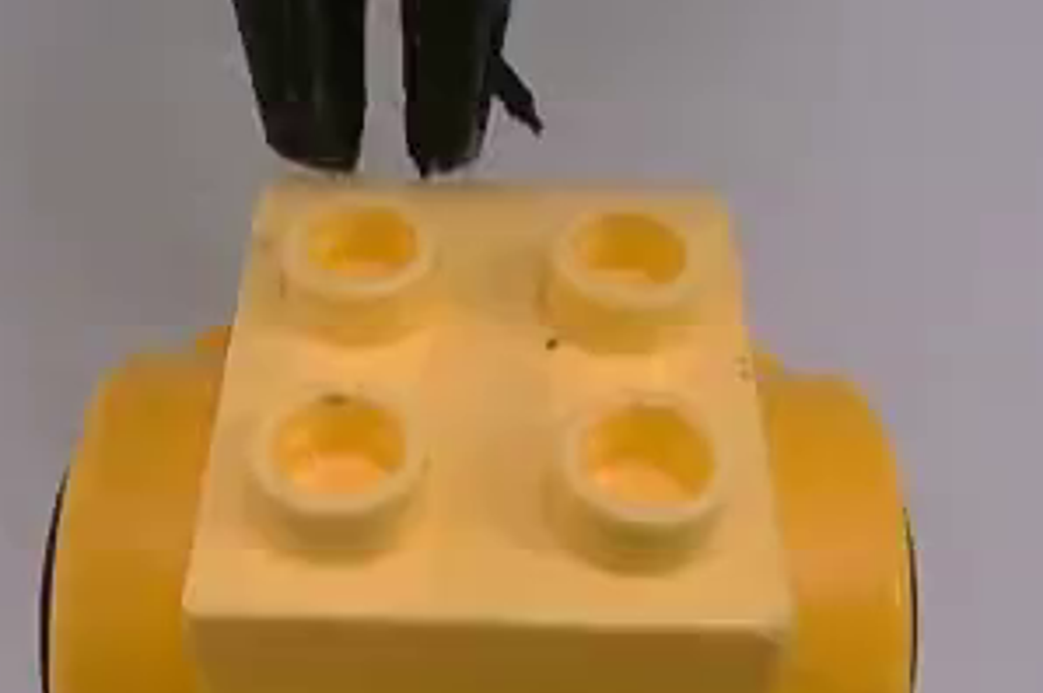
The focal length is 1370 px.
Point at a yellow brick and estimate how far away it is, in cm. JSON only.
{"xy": [484, 568], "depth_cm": 7.0}
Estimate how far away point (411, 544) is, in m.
0.07
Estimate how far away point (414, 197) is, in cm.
8.6
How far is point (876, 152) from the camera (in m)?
0.16
